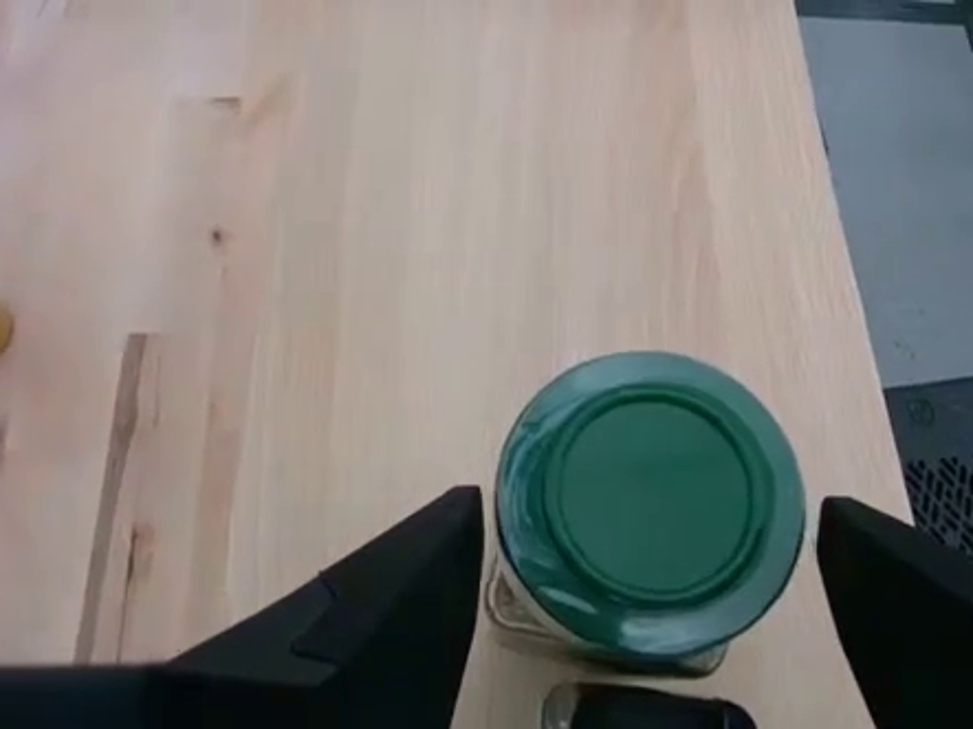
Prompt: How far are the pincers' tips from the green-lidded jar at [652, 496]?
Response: 0.9 centimeters

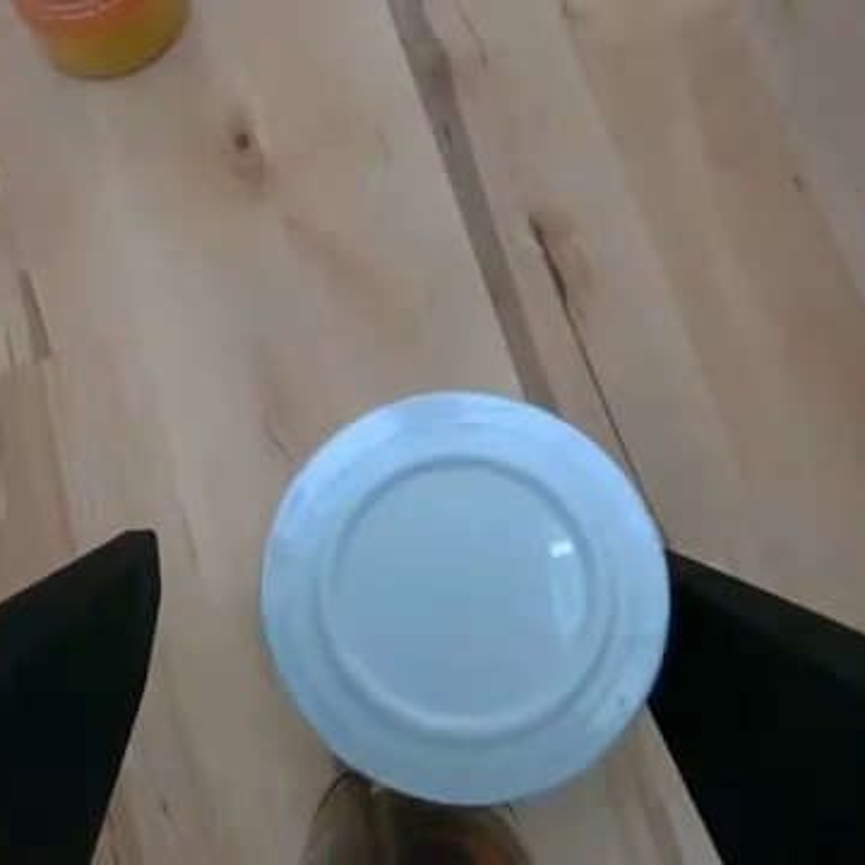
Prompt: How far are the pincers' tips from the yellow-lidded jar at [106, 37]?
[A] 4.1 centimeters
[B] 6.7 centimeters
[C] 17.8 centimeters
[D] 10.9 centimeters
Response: C

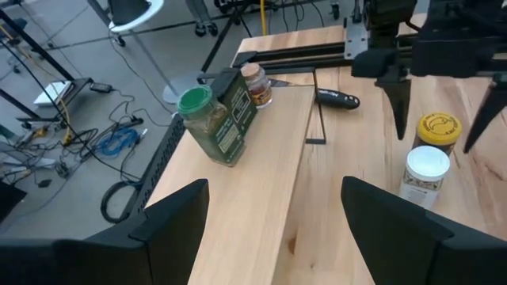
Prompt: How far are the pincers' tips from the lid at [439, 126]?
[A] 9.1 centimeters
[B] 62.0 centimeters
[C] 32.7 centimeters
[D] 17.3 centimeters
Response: C

